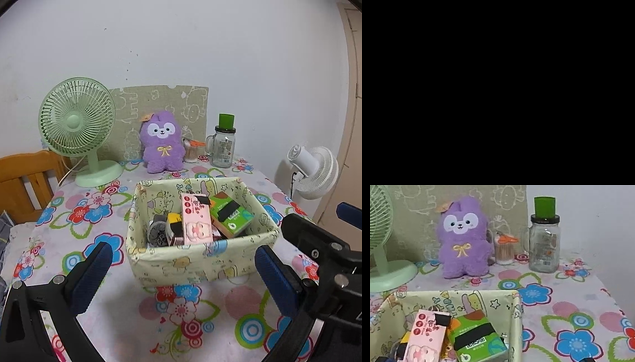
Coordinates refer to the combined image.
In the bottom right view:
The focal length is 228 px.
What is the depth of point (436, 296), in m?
0.32
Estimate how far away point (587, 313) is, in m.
0.41
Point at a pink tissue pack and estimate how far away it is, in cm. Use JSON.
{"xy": [423, 344], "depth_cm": 24.4}
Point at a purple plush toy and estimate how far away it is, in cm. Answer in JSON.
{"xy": [463, 238], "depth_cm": 54.9}
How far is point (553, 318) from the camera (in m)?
0.40
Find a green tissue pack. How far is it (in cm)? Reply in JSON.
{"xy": [477, 344], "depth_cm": 24.6}
